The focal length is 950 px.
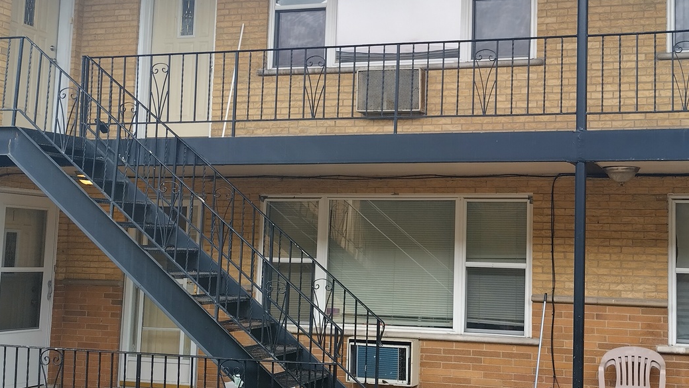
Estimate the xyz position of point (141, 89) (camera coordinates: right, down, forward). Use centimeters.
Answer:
(-229, -119, 1101)

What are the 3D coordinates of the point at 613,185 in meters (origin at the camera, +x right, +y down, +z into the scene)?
(2.56, -0.08, 8.85)

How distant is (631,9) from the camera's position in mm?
8853

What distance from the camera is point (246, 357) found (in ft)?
24.9

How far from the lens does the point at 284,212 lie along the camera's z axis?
10385 mm

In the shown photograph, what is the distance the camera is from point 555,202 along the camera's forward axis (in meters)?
9.07

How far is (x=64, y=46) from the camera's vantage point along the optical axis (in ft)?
36.8

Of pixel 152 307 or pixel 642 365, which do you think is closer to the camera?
pixel 642 365

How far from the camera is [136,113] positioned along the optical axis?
32.2ft

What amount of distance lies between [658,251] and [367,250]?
9.82 feet

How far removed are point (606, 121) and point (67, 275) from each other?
6.23m

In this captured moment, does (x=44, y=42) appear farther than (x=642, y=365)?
Yes

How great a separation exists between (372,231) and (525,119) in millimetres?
2012

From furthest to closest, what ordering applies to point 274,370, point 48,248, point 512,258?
point 48,248
point 512,258
point 274,370

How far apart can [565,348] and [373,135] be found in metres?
2.72

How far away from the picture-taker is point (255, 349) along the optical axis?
25.5 feet

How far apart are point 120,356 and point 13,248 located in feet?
5.32

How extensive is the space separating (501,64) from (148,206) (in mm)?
3589

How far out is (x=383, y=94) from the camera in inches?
372

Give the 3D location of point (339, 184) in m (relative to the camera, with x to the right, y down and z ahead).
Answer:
(-0.04, -0.10, 9.99)

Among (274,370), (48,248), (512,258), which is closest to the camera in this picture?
(274,370)

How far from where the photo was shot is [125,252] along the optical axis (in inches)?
317

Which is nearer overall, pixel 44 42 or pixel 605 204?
pixel 605 204
